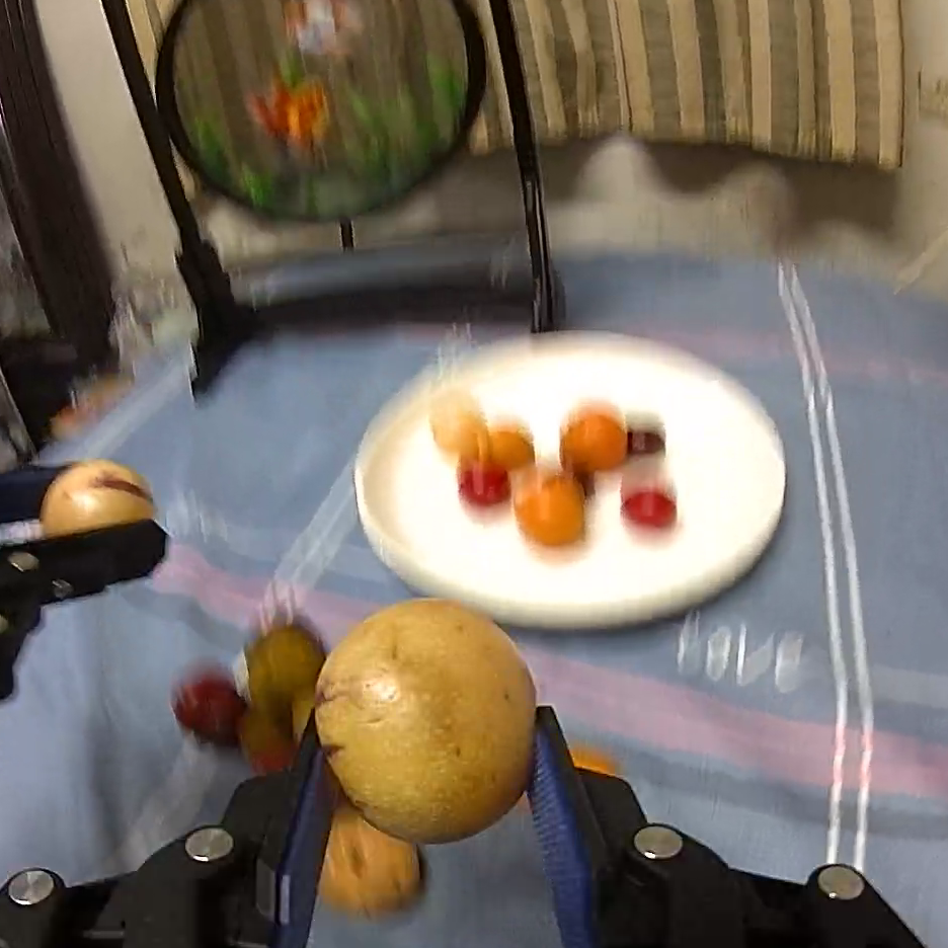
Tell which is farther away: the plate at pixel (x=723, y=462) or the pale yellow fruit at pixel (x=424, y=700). Of the plate at pixel (x=723, y=462) and the pale yellow fruit at pixel (x=424, y=700), the camera is farther from the plate.
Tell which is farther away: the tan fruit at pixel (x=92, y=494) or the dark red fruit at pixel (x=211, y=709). Of the tan fruit at pixel (x=92, y=494) and the dark red fruit at pixel (x=211, y=709), the camera is farther from the dark red fruit.
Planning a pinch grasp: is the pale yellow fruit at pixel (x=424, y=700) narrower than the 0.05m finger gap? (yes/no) Yes.
